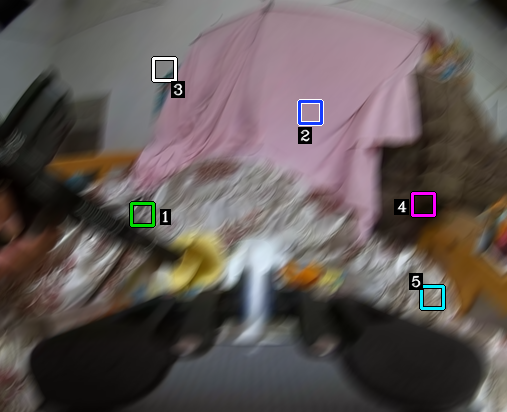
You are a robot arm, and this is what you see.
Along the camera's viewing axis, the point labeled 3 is 108.6 cm out.
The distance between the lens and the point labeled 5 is 33.6 cm.
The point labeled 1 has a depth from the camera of 57.1 cm.
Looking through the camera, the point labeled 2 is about 95.3 cm away.
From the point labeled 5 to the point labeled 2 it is 88.6 cm.
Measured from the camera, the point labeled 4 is 56.7 cm away.
